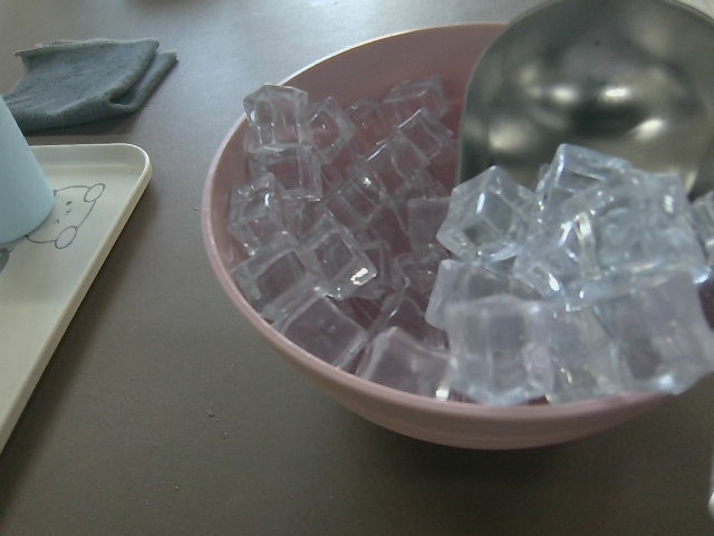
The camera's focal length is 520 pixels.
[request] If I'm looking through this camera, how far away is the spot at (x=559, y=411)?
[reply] 0.122 metres
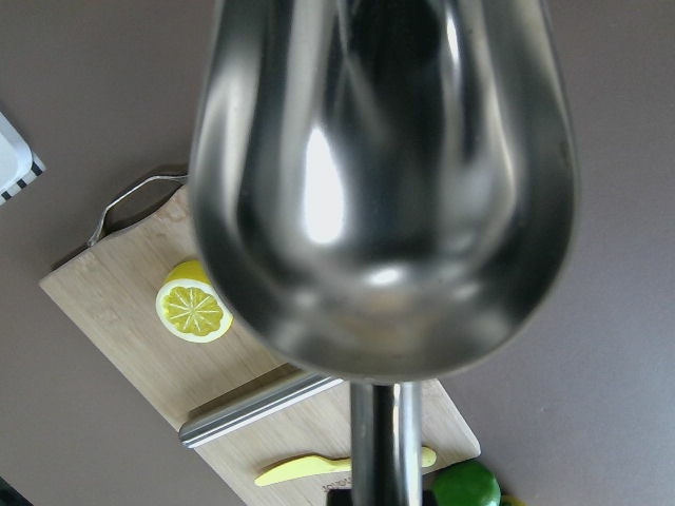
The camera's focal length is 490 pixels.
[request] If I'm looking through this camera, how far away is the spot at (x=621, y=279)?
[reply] 0.361 metres
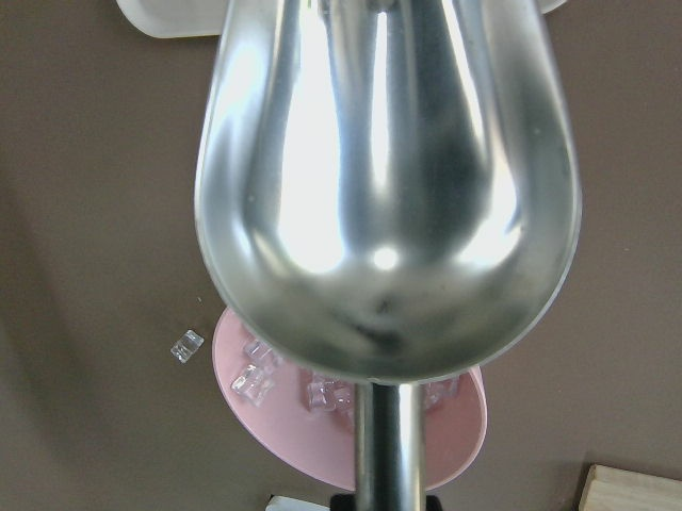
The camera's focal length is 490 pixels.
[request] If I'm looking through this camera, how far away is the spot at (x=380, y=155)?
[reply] 0.143 metres
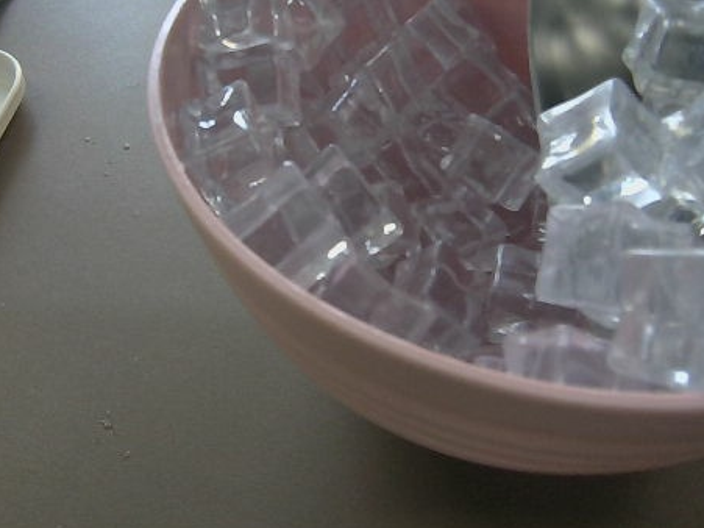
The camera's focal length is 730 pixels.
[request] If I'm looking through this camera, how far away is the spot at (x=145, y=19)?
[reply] 0.380 metres
